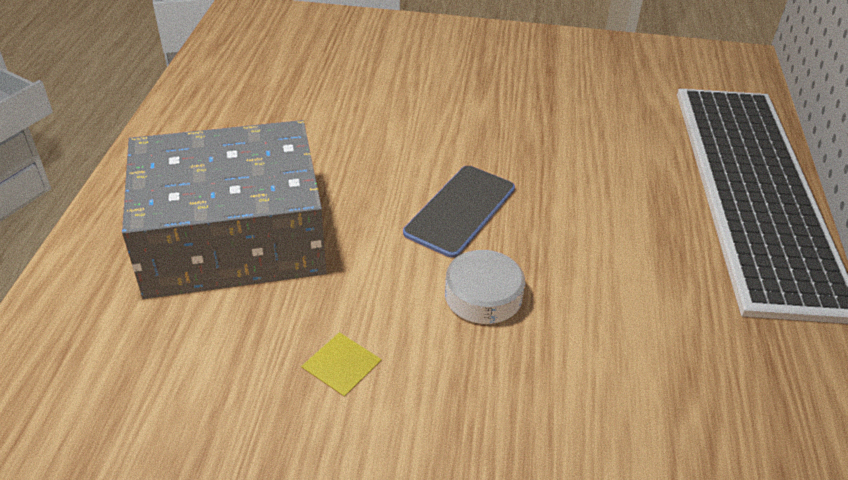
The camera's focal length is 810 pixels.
How far into the scene is the keyboard near (x=763, y=210), counting from the camera?
A: 0.984 meters
B: 1.925 meters
C: 3.766 meters
=> A
Tell me the distance from the viewpoint to the surface at (x=475, y=63).
A: 1.244 meters
B: 0.876 meters
=> A
distance camera the tile near (x=341, y=364)
A: 3.751 meters
B: 1.747 meters
C: 0.379 meters
D: 0.814 meters
=> D
Work out how far the box near (x=222, y=209) is from the camera's viewpoint.
A: 0.833 meters
B: 0.498 meters
=> A
What's the depth to the surface at (x=514, y=189)?
A: 0.396 meters
B: 0.635 meters
C: 1.020 meters
D: 0.246 meters
=> C
So how far away from us is the phone near (x=459, y=211) in this picture?
A: 6.707 meters
B: 3.532 meters
C: 0.980 meters
D: 1.860 meters
=> C
Check whether the distance from the camera to the surface at (x=462, y=119) is below 3 meters.
A: Yes
B: No
=> A
Tell me which of the surface at (x=172, y=141) and the surface at (x=159, y=84) sits nearer to the lens.
A: the surface at (x=159, y=84)
B: the surface at (x=172, y=141)
=> B
